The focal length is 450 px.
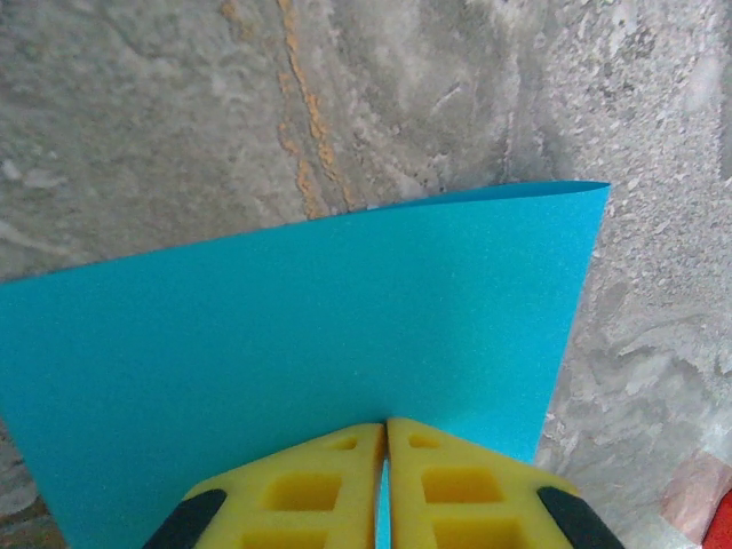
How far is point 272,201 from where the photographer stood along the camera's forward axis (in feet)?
0.201

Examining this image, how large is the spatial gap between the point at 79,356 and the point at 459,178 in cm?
6.1

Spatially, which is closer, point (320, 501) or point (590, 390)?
point (320, 501)

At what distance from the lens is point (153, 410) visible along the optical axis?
0.208 feet

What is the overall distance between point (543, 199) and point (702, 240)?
8.6 cm

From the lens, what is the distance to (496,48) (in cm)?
7.0

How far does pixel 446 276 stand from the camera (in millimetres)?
78

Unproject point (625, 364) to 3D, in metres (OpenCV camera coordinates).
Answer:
(0.079, 0.028, 0.138)

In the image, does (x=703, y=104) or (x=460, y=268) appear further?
(x=703, y=104)

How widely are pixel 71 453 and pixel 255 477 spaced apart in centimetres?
2.5

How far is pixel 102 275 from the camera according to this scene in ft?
0.174

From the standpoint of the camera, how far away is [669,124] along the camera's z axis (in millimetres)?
101

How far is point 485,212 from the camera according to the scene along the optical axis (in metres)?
0.075

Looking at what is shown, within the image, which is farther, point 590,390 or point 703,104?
point 590,390

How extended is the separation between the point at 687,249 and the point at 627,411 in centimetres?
6.0

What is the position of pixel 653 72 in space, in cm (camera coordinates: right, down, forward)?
(5.8, -4.1, 9.1)

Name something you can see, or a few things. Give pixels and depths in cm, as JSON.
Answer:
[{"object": "paper", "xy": [286, 331], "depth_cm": 6.8}]

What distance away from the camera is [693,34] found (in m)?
0.092
